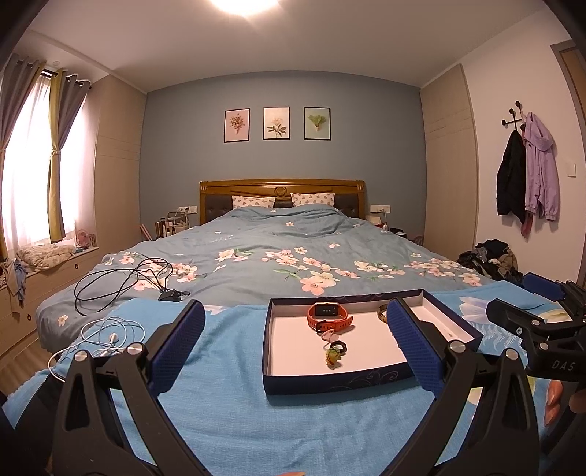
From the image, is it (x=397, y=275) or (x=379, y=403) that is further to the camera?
(x=397, y=275)

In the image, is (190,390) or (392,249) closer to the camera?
(190,390)

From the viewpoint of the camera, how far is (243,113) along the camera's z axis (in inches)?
87.70

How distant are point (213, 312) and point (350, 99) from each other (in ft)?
8.66

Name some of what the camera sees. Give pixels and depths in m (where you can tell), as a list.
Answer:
- orange smartwatch (329,316)
- small green charm (332,357): 0.245 m

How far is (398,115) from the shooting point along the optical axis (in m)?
2.24

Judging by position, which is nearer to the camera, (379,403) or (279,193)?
(379,403)

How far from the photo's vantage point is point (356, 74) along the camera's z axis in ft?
7.01

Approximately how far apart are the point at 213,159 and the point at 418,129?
2.50m

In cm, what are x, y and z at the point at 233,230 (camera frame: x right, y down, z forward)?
(-43.0, -4.3, 152.1)

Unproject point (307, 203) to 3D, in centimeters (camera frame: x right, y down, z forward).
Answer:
(12.0, -32.3, 217.6)

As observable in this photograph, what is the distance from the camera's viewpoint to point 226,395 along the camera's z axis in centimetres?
18.9

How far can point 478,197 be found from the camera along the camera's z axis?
151.6 centimetres

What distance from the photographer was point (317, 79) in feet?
7.10

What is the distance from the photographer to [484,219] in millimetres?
1451

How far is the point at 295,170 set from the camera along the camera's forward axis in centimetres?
236.0

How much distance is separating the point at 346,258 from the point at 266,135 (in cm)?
181.7

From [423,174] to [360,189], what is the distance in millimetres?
907
